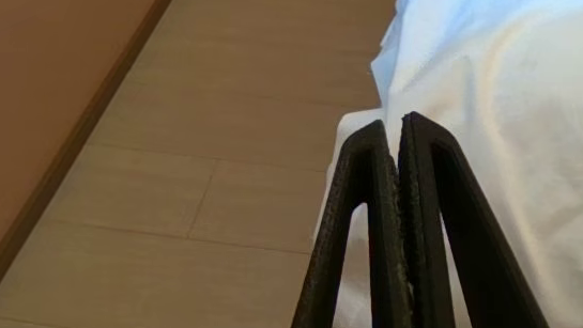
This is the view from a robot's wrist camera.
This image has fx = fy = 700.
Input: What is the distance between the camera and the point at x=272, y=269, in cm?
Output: 114.6
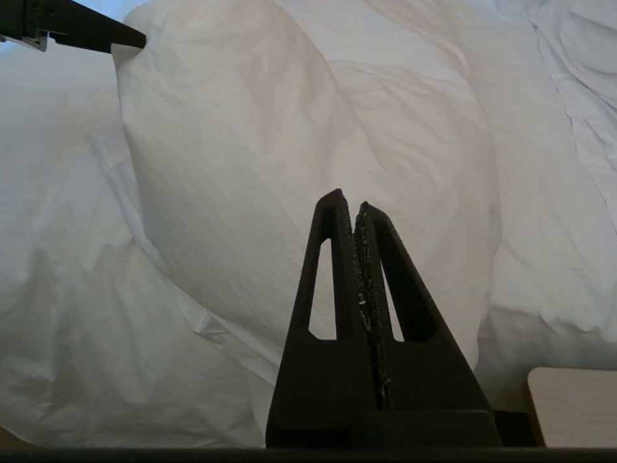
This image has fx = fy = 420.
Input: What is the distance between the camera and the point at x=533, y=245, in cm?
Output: 45.1
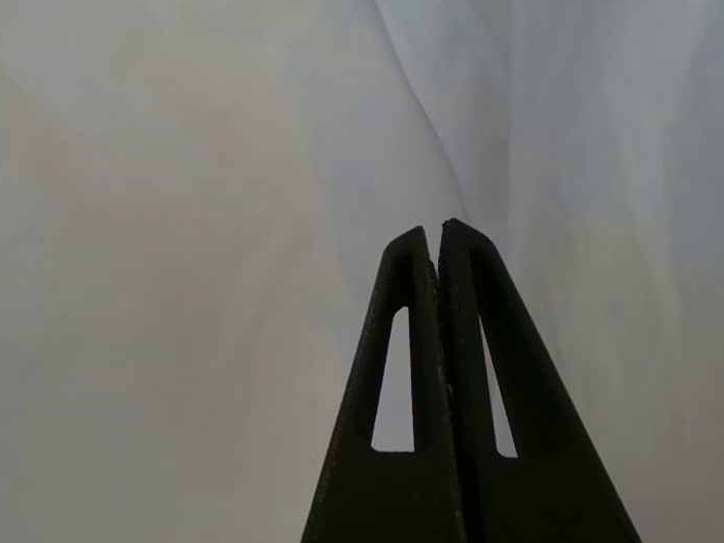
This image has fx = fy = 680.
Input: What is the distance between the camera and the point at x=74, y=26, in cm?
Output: 18.6
